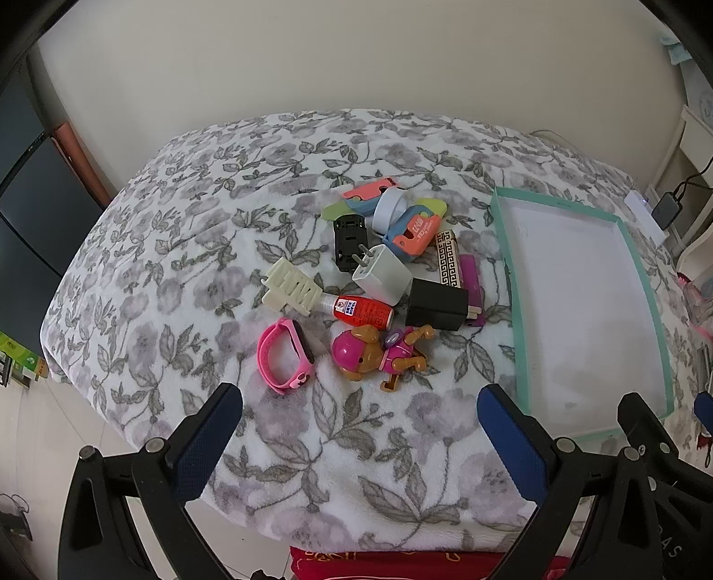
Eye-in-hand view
- the black charger @ <435, 304> vs pixel <261, 278> farther: pixel <261, 278>
- pixel <487, 193> distance from lens (inches): 13.6
- the cream hair clip @ <294, 288> z-depth (inches): 9.9
- lens-to-pixel <334, 112> distance (inches): 20.5
- pixel <393, 211> vs pixel <506, 507> closest: pixel <506, 507>
- camera depth of pixel <397, 523> (inches): 6.5
